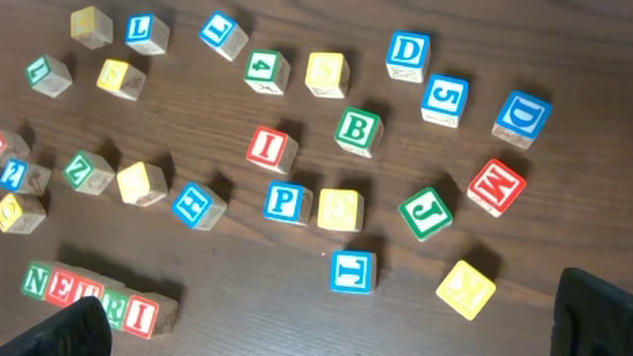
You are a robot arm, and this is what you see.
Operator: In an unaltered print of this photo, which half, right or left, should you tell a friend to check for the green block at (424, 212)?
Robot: Right
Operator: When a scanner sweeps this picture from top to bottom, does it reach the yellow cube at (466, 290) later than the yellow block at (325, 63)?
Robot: Yes
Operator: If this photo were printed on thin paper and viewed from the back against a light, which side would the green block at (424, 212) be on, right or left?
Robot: Left
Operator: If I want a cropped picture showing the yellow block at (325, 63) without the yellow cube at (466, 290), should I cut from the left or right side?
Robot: Right
